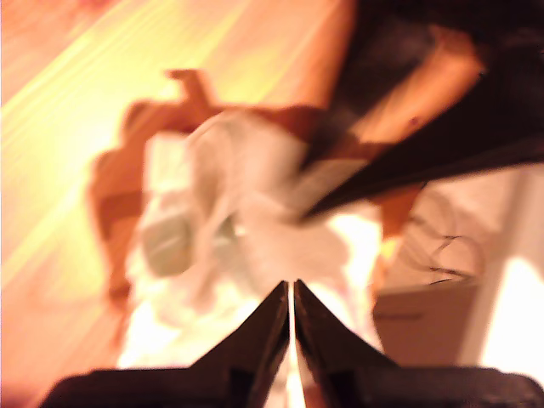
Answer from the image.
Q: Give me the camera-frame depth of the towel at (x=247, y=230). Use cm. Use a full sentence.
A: Relative to the camera, the towel at (x=247, y=230) sits at a depth of 19.7 cm.
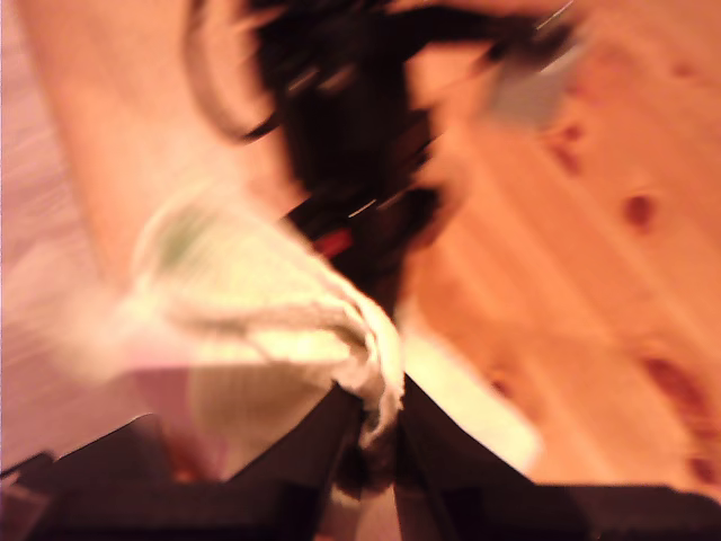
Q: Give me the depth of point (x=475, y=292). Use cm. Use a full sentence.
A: Relative to the camera, point (x=475, y=292) sits at a depth of 28.7 cm.
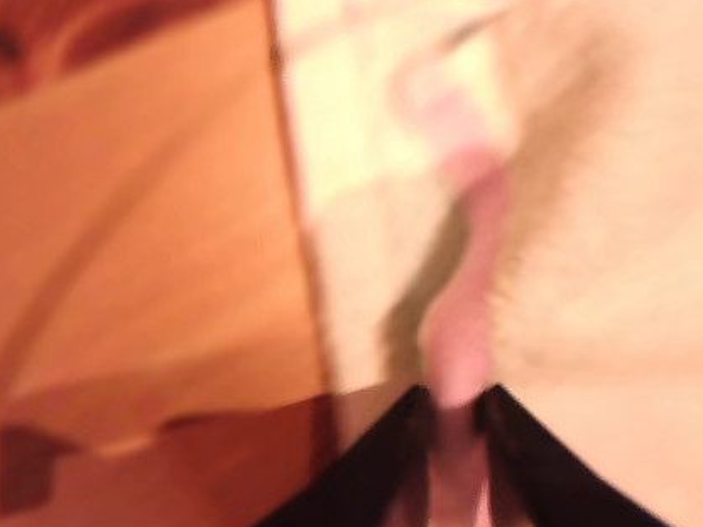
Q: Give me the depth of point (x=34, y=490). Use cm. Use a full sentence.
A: Relative to the camera, point (x=34, y=490) sits at a depth of 12.8 cm.
